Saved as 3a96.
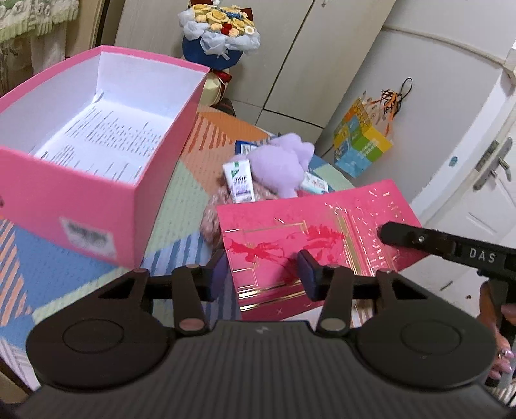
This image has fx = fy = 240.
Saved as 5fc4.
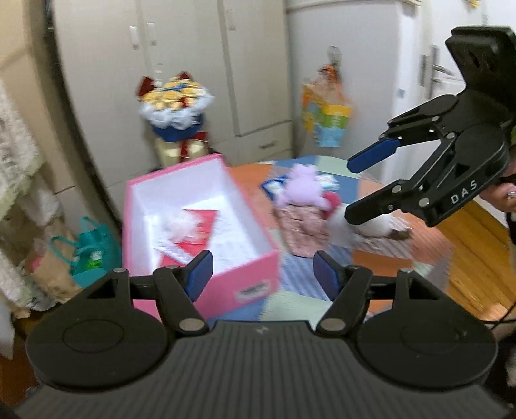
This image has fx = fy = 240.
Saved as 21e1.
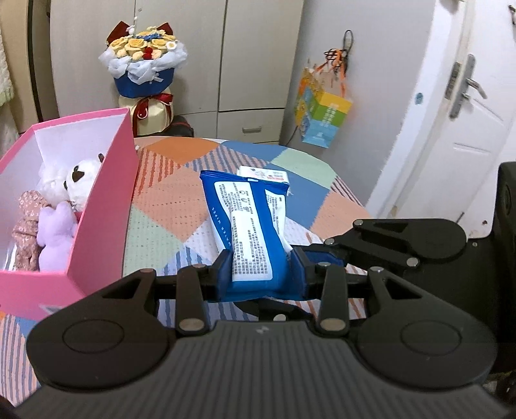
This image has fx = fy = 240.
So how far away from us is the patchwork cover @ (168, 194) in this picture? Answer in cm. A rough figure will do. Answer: Approx. 35 centimetres.
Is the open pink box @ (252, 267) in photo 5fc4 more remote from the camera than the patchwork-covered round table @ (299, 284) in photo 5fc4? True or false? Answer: False.
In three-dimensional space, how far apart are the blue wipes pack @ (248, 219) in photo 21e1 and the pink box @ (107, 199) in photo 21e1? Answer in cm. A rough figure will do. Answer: Approx. 16 centimetres.
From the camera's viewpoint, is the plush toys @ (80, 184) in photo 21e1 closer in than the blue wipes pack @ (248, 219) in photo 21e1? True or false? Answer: False.
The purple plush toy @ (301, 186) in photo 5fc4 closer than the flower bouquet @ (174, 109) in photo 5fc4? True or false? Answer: True.
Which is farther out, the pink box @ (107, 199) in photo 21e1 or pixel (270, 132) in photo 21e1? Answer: Pixel (270, 132) in photo 21e1.
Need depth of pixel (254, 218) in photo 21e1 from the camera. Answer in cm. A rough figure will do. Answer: Approx. 17 centimetres.
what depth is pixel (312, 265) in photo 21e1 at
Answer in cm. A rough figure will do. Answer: Approx. 11 centimetres.
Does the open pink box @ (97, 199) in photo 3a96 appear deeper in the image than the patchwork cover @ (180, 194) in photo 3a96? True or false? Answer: False.
